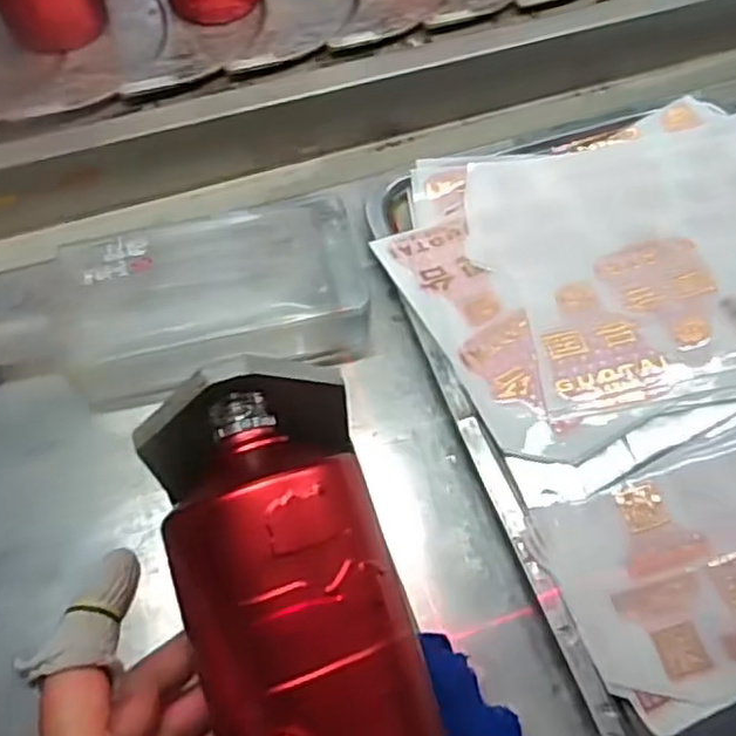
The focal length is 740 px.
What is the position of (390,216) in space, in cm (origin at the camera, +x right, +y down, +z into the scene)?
(1.5, -10.3, 48.3)

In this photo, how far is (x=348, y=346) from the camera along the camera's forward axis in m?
0.442

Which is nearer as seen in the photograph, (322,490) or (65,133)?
(322,490)

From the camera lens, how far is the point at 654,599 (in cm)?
38.1

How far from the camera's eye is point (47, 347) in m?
0.408

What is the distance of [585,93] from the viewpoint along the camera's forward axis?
577mm

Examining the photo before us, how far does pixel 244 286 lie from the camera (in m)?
0.419

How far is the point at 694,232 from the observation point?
49.1 cm

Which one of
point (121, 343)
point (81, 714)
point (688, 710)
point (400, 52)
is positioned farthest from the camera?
point (400, 52)

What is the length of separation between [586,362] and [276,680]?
0.871 feet

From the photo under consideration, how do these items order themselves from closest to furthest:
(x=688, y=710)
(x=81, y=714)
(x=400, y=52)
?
(x=81, y=714) → (x=688, y=710) → (x=400, y=52)

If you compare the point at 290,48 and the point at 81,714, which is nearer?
the point at 81,714

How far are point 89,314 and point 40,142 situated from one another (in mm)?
154

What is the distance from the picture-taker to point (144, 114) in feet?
1.651

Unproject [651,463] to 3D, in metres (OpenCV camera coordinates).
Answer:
(0.155, 0.050, 0.417)

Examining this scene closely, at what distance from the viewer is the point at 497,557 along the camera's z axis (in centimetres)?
39.5

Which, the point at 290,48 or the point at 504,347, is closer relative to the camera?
the point at 504,347

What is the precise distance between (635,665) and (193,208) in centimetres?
39.7

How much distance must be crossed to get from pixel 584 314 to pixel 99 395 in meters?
0.290

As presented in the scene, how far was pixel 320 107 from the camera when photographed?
52.9 centimetres

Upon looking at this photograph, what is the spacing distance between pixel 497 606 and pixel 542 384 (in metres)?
0.125

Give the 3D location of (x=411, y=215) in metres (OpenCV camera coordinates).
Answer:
(0.029, -0.104, 0.485)

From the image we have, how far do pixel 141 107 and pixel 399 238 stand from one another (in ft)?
0.703
